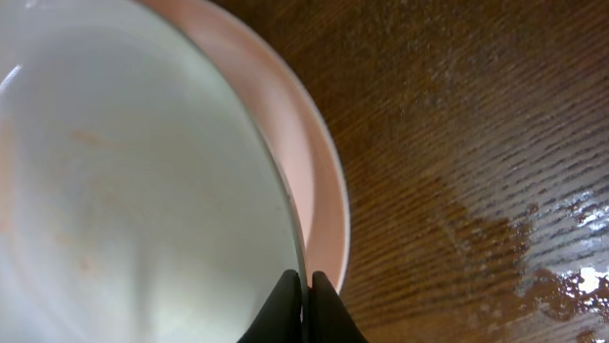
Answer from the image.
From where the picture was taken, the top plate @ (120, 191) is about 139 millimetres away.
The distance separating the spot at pixel (326, 154) and the top plate @ (120, 191) is roughly 92 millimetres.
The image puts the spot at pixel (326, 154) at a depth of 126 millimetres.
The depth offset of the spot at pixel (125, 326) relative to the spot at pixel (65, 45) is 32 millimetres.
From the viewpoint of this photo, the spot at pixel (342, 198) is 132 millimetres away.
From the viewpoint of this photo, the spot at pixel (590, 252) is 121 millimetres away.
Straight-line distance, the spot at pixel (590, 252) to the spot at pixel (65, 45): 216 millimetres.
